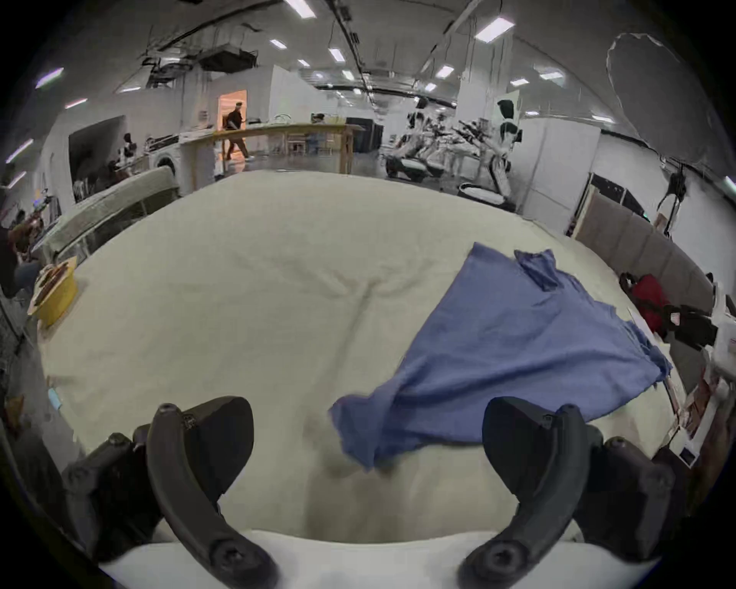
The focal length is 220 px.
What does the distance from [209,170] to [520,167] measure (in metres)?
4.449

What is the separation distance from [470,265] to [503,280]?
65 mm

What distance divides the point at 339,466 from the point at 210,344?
0.565 ft

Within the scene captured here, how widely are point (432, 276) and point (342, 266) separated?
13.6 cm

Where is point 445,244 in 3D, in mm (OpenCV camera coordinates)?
(159, -106, 424)

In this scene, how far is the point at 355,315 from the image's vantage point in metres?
0.239

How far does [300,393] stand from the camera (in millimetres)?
165

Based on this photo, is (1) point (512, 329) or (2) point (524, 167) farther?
(2) point (524, 167)

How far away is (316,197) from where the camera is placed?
58.6 centimetres

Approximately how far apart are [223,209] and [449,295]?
59.8 cm

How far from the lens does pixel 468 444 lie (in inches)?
5.47

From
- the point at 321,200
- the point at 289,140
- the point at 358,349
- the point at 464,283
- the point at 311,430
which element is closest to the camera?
the point at 311,430

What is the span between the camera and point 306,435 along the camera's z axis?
14.0 cm

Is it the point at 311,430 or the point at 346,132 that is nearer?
the point at 311,430

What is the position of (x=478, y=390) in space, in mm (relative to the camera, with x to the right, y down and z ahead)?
(104, 90, 177)

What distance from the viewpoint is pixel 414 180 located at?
332.5 cm

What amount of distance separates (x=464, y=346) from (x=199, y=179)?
110.27 inches

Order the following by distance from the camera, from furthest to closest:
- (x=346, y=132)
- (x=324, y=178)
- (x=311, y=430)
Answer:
(x=346, y=132)
(x=324, y=178)
(x=311, y=430)

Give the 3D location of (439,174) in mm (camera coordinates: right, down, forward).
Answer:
(1548, -2623, 4094)

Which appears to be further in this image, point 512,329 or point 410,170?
point 410,170

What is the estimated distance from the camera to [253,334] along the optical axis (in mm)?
203

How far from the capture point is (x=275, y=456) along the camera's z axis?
12.3cm

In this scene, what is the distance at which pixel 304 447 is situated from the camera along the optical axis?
0.133 meters
